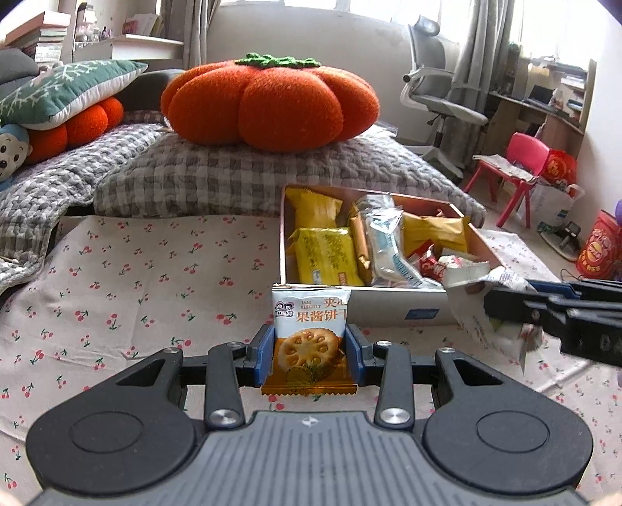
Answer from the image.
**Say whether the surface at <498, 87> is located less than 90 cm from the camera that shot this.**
no

